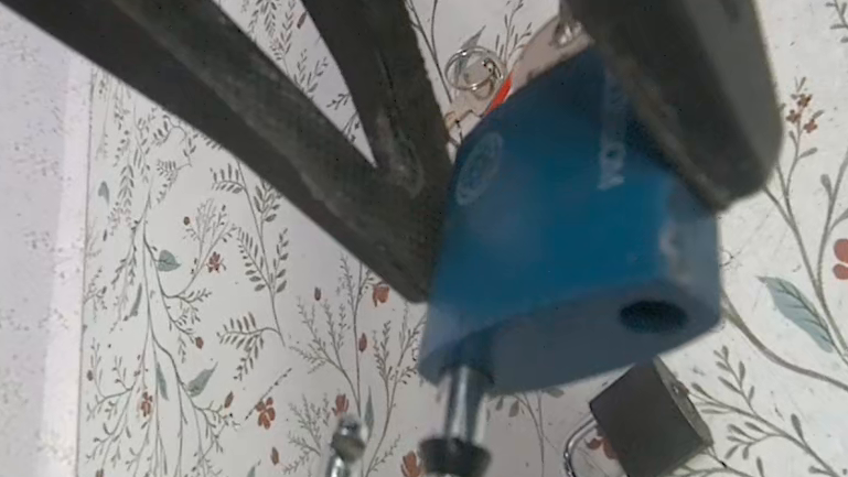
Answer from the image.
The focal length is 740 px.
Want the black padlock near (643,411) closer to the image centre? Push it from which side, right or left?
Right
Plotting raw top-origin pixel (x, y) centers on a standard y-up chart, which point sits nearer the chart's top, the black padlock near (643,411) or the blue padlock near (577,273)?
The black padlock
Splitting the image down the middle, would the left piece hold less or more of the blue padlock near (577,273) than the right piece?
Less
